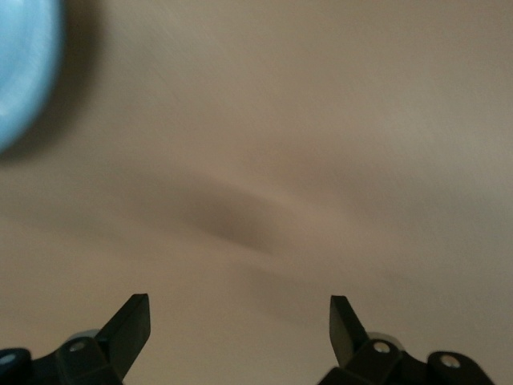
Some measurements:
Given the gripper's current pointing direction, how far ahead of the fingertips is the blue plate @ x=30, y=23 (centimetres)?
The blue plate @ x=30, y=23 is 1.8 cm ahead.

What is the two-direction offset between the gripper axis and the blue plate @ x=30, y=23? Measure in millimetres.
You'd move 114 mm left and 155 mm up.

